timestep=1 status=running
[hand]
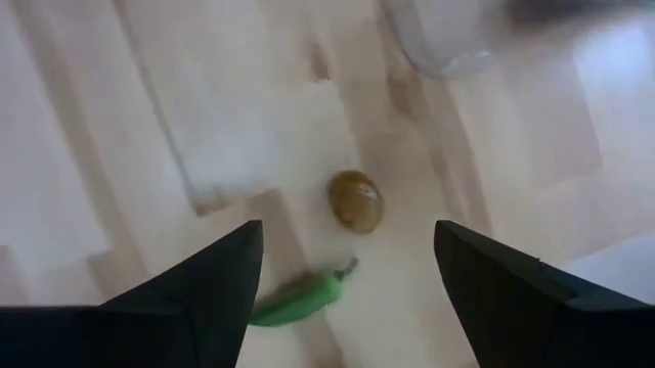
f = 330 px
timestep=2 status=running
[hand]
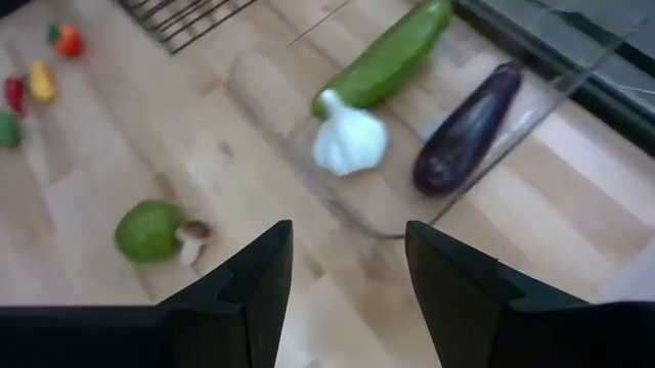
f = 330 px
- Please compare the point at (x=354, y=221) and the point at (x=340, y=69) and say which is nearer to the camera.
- the point at (x=354, y=221)
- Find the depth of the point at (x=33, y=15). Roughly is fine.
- 0.42 m
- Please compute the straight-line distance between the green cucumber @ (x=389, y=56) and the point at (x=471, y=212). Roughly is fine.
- 0.15 m
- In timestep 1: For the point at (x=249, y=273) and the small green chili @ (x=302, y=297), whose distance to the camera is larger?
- the small green chili @ (x=302, y=297)
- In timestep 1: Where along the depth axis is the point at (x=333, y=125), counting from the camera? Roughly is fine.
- 0.17 m
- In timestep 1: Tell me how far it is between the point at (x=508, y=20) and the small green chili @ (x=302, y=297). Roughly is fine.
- 0.18 m
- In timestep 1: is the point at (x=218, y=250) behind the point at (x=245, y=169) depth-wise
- no
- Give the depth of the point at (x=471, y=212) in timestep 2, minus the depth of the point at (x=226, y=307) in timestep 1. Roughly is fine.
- 0.20 m
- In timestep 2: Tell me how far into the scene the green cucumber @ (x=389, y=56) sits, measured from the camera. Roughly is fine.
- 0.29 m
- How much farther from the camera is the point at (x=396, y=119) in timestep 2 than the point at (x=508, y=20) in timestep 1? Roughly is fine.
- 0.14 m
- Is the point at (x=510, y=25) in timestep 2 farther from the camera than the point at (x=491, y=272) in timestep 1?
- yes
